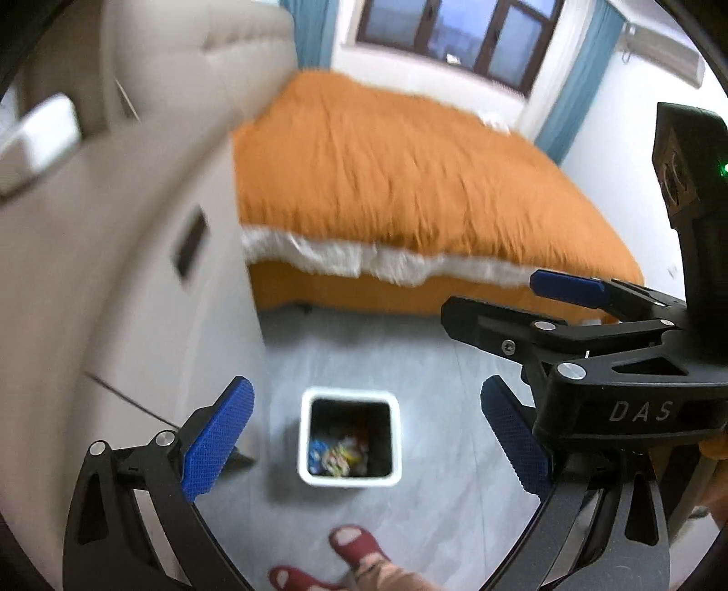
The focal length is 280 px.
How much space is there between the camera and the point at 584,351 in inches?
2.40

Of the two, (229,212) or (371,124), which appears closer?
(229,212)

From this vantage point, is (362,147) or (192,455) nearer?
(192,455)

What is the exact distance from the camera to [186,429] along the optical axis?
0.070m

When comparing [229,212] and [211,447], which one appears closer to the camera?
[211,447]

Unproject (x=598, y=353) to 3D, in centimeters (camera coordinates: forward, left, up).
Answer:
(6.0, -7.0, -1.5)

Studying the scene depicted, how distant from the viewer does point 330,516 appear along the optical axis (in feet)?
2.081

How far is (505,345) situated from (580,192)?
6.242 ft

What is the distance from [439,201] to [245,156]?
539mm

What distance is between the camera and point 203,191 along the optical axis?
23.7cm

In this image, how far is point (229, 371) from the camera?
1.292 ft

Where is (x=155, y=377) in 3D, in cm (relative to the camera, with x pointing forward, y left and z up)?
(17.2, 16.7, -5.8)

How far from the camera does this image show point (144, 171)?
0.473 ft

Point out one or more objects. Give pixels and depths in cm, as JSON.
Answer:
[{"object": "grey tiled floor", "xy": [410, 359], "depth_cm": 99.3}, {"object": "orange cover", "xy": [410, 182], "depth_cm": 71.7}, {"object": "pale cabinet", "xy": [137, 291], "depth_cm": 14.5}, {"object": "white square trash bin", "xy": [349, 440], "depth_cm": 73.3}]

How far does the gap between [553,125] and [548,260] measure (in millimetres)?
2023

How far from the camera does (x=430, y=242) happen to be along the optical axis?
25.93 inches

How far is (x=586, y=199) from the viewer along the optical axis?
121.8 cm

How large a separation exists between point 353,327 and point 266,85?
1.099m
